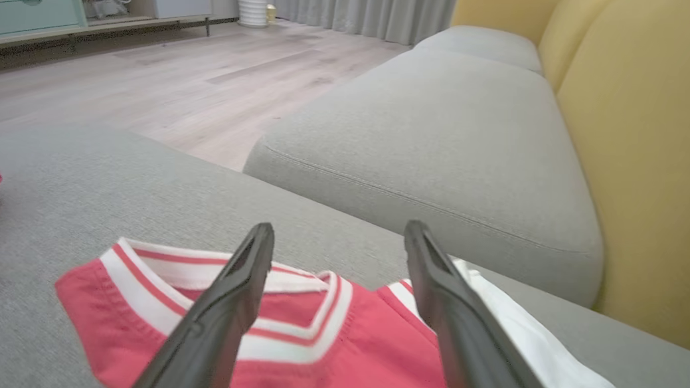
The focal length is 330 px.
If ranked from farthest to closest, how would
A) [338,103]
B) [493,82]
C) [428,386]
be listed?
[493,82], [338,103], [428,386]

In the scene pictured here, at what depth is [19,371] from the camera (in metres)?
0.164

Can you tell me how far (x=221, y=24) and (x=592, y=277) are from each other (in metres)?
3.517

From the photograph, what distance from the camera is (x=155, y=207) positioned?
0.978 ft

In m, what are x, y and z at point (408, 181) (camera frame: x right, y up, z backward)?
(0.089, 0.017, -0.468)

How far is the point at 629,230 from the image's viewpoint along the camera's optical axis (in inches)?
17.22

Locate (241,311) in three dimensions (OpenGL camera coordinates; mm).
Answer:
(-26, -29, -79)

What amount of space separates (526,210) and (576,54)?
0.996m

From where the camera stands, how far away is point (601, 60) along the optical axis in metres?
0.845

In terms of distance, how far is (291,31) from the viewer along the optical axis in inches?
126.00

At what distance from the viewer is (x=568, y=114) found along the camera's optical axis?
0.924 metres

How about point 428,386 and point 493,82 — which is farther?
point 493,82

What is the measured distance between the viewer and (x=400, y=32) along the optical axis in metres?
3.372

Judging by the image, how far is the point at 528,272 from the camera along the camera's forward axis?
0.417 metres

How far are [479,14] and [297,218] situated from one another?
257.7 cm

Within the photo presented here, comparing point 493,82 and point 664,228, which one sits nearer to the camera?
point 664,228

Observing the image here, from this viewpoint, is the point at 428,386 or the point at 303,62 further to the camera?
the point at 303,62

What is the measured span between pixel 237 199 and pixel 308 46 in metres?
2.758

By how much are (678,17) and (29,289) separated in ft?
3.044

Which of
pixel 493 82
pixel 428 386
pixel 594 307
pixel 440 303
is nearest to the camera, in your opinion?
pixel 440 303

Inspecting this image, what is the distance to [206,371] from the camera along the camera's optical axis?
0.198 feet

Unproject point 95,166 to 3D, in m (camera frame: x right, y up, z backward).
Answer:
(-0.276, 0.031, -0.350)

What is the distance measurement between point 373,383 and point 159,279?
119 mm
